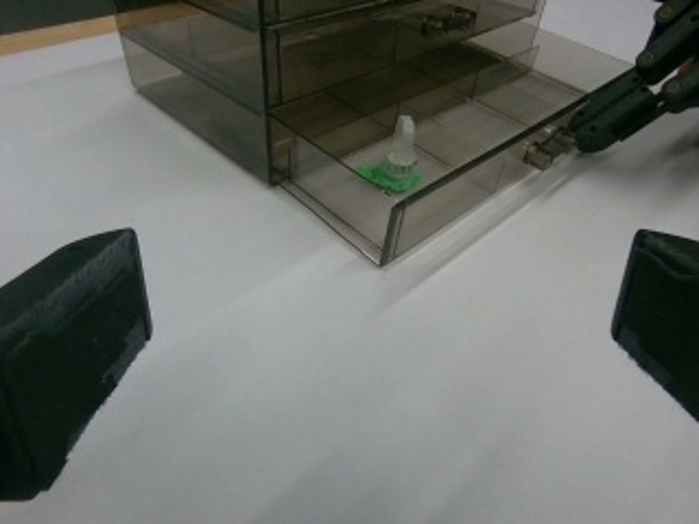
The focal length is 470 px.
Q1. Measure the straight-line distance from the surface at (145, 383) to the surface at (237, 402). [centimeters] Reply in plain English.
A1. Just about 2.9 cm.

Q2. how far is the surface at (341, 221) from the surface at (523, 201) in real life
[centimeters] Reply in plain English.
A2. Roughly 8.9 cm.

Q3. Is it the surface at (237, 402) or the surface at (341, 221) that's closer to the camera? Reply in plain English.
A3. Should be the surface at (237, 402).

Q4. Guess how far the surface at (55, 398) is from the lens. [centimeters] Reply in plain English.
A4. 6.0 cm from the camera.

Q5. How much distance separates the camera from the surface at (523, 201)? [centimeters] Reply in plain English.
A5. It's roughly 22.4 cm from the lens.

